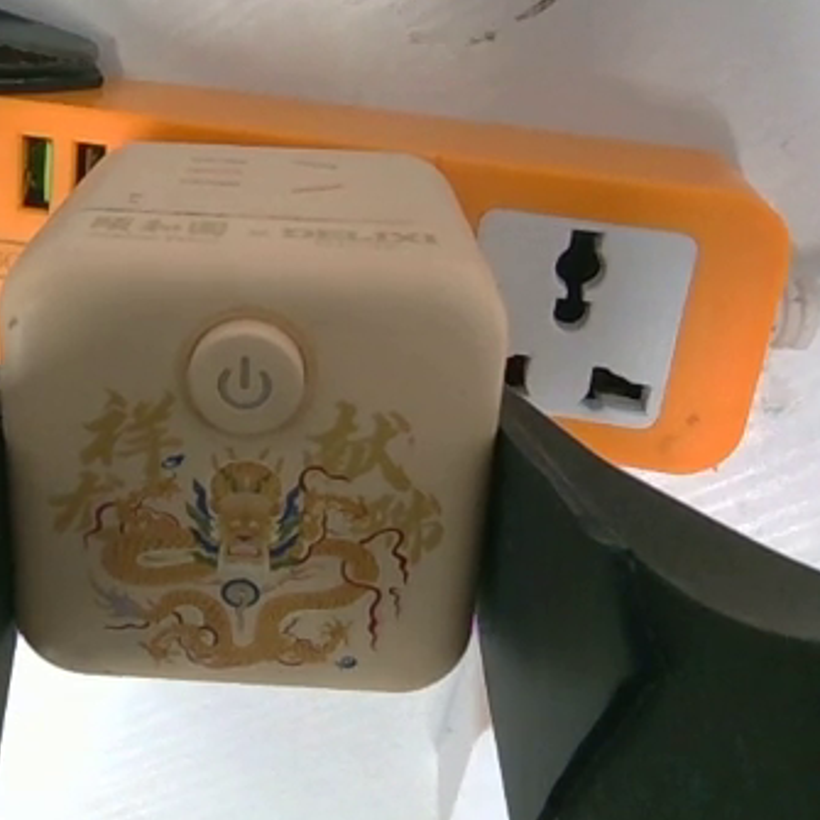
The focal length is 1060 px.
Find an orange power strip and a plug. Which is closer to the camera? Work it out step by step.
Orange power strip: at (630, 236), depth: about 16.5 cm
Plug: at (255, 348), depth: about 10.7 cm
Depths: 10.7 < 16.5
Closer to the camera: plug
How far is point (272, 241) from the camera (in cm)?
11.1
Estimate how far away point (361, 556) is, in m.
0.114
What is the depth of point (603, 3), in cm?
18.3
